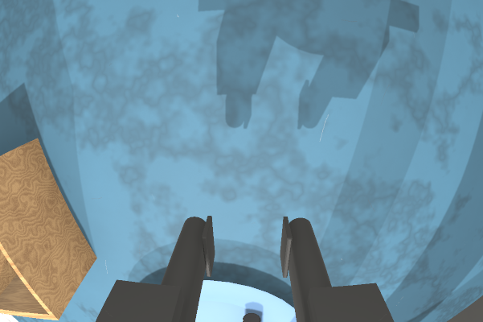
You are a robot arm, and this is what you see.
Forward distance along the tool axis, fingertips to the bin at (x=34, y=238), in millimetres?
22 mm.

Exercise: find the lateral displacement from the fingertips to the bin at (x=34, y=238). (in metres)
Left: 0.167 m.

